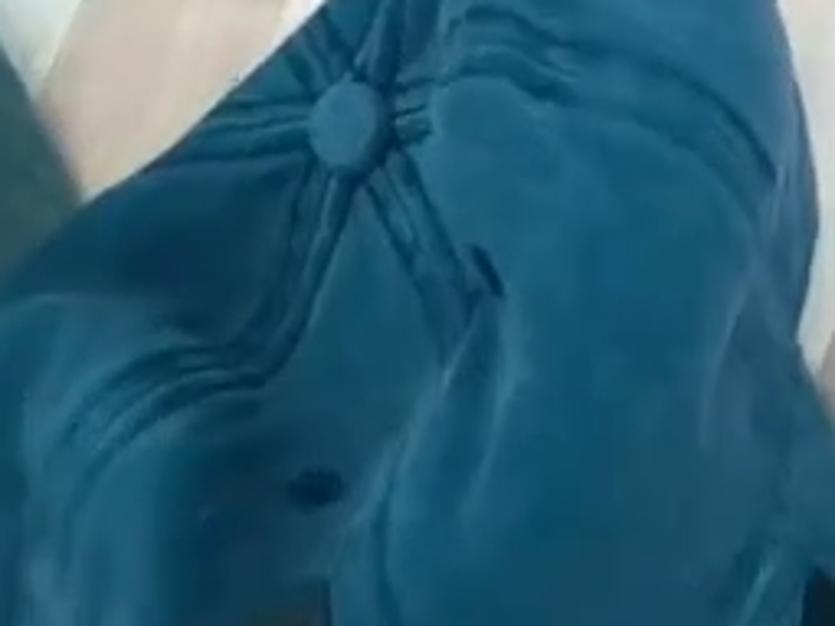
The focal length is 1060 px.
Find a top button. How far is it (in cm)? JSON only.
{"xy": [352, 116], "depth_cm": 20.0}
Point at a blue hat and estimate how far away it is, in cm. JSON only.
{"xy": [388, 358], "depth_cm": 20.0}
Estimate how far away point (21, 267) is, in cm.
21.3
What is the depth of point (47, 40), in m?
0.25
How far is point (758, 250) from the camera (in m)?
0.16
